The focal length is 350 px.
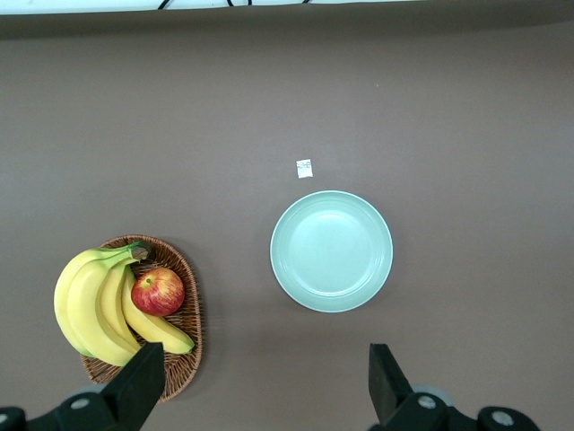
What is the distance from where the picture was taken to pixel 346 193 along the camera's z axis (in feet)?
1.84

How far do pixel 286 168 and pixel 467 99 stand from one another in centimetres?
32.5

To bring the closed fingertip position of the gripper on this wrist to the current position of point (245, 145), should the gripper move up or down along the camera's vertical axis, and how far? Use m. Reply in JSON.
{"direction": "up", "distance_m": 0.188}

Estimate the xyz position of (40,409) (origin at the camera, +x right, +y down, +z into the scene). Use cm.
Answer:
(-43.4, 33.0, 60.3)

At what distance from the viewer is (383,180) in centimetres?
58.3

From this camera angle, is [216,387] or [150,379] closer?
[150,379]

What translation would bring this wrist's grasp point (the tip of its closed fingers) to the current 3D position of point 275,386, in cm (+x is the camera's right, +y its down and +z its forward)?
(-1.3, 22.1, 42.4)

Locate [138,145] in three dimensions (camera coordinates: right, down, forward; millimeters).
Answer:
(-261, -127, 597)

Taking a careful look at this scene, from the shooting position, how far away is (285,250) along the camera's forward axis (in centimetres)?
57.5

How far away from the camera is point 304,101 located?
58.7 cm

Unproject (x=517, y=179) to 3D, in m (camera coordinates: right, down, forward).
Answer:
(0.381, -0.067, 0.575)

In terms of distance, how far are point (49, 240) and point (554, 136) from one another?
2.880 feet

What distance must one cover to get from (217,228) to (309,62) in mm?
322

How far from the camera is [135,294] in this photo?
52.8 cm

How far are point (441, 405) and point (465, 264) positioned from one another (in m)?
0.54

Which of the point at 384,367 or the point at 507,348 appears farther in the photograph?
the point at 507,348

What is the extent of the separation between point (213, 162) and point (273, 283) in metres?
0.23

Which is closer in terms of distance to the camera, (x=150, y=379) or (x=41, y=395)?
(x=150, y=379)

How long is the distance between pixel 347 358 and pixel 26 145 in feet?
2.19

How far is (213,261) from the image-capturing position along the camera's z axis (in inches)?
23.31

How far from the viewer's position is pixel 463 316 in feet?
1.90

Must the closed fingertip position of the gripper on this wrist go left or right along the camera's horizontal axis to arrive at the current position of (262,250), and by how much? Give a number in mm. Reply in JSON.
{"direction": "left", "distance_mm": 36}

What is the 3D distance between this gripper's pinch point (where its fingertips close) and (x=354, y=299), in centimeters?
42.4

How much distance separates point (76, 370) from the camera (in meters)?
0.60

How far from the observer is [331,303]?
569 millimetres
